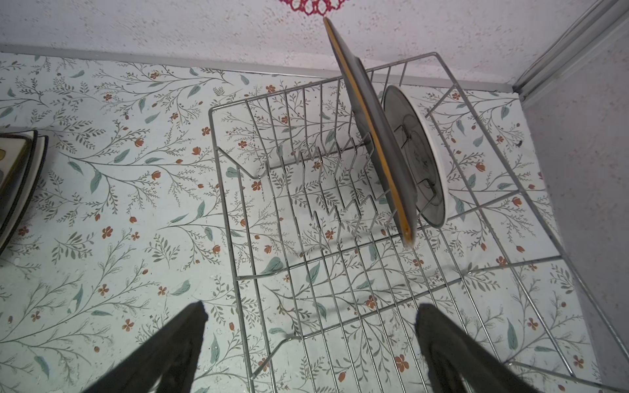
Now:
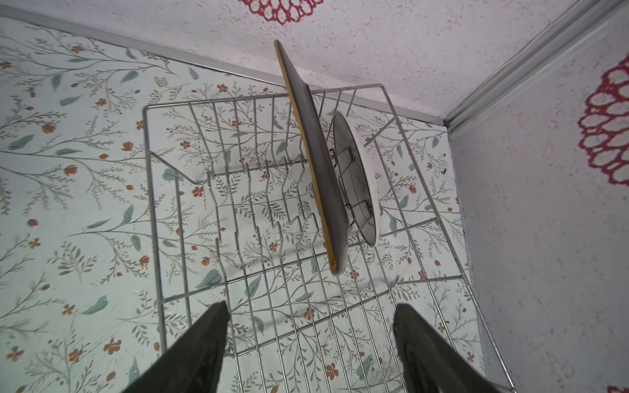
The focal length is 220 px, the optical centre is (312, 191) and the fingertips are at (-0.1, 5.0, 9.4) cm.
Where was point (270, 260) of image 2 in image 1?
[327, 248]
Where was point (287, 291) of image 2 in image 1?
[347, 278]
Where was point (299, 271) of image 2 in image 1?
[358, 259]
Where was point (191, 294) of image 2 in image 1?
[258, 279]
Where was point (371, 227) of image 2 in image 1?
[436, 207]
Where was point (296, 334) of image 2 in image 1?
[360, 321]
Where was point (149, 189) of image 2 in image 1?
[219, 185]
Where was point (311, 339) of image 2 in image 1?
[376, 328]
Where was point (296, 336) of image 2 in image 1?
[360, 323]
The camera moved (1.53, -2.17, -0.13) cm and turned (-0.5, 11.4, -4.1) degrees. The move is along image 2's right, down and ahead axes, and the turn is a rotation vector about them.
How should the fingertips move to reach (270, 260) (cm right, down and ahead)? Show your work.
Match in image 1: (327, 248)
Lens distortion: small
Corrected for the turn = (327, 248) rotated by (0.5, -11.4, 4.1) degrees = (279, 246)
Disparity in y = 246 - 260 = -14 px
Pixels from centre = 246 - 191 = 55 px
Depth = (focal length · move down - pixels from centre · move ahead) / disparity = (220 · (-2.17) - 55 · (-0.13)) / (-14) = (-477.4 - (-7.15)) / (-14) = -470.25 / (-14) = 33.6 cm
Right of the camera ≈ -6.4 cm
Down from the camera ≈ 9.9 cm
From the fingertips = (right, down, depth) - fingertips = (-6.4, 9.9, 33.6) - (-0.1, 5.0, 9.4) = (-6.3, 4.9, 24.2) cm
Would the fingertips close on that exact spot? no
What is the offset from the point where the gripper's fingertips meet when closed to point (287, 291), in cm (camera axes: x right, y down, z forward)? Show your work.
Match in image 1: (347, 278)
Lens distortion: small
Corrected for the turn = (347, 278) rotated by (0.5, -11.4, 4.1) degrees = (297, 276)
Disparity in y = 276 - 291 = -15 px
Pixels from centre = 276 - 191 = 85 px
Depth = (focal length · move down - pixels from centre · move ahead) / disparity = (220 · (-2.17) - 85 · (-0.13)) / (-15) = (-477.4 - (-11.05)) / (-15) = -466.35 / (-15) = 31.1 cm
Right of the camera ≈ -3.6 cm
Down from the camera ≈ 13.3 cm
From the fingertips = (right, down, depth) - fingertips = (-3.6, 13.3, 31.1) - (-0.1, 5.0, 9.4) = (-3.5, 8.3, 21.7) cm
Would the fingertips close on that exact spot? no
